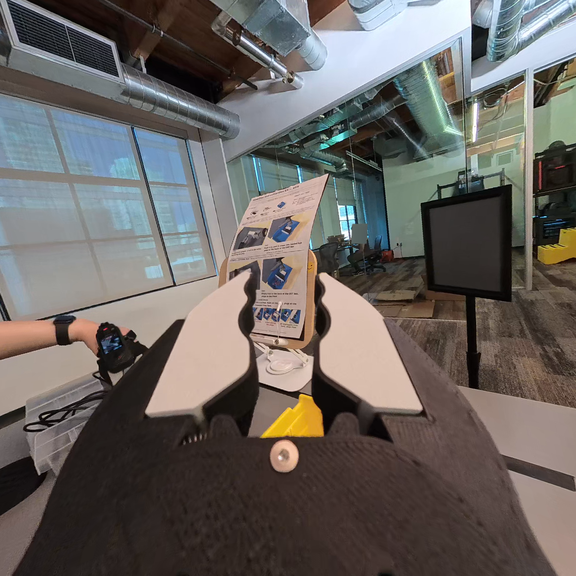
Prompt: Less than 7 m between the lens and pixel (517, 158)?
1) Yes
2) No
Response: 1

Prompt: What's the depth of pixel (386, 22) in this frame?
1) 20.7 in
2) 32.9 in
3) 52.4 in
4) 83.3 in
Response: 4

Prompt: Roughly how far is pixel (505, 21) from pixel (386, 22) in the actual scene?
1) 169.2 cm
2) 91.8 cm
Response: 2

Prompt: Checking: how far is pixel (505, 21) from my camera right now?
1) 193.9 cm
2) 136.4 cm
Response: 1

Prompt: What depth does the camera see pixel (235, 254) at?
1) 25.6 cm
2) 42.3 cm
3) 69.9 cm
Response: 3

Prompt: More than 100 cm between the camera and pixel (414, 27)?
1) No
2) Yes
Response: 2

